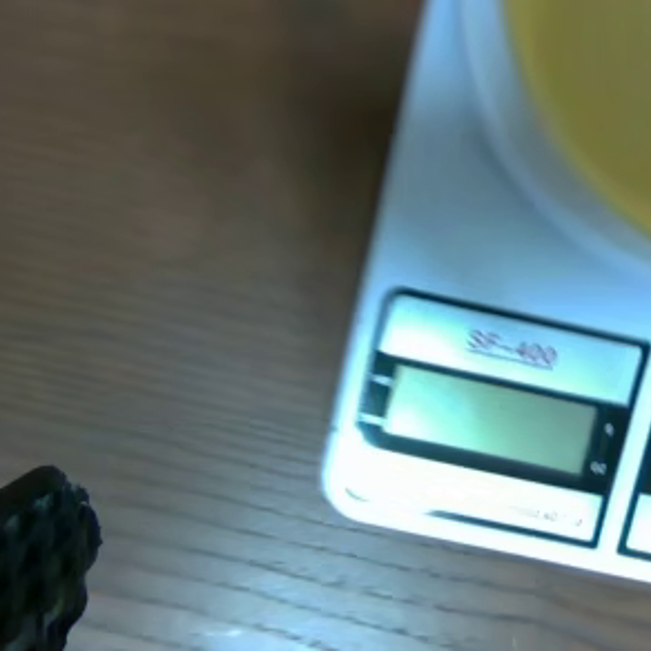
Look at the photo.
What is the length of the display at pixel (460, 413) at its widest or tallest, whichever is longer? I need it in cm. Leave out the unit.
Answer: 5.1
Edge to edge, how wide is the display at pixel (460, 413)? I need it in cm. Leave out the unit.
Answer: 1.7
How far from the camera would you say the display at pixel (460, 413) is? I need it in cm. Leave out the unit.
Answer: 18.2
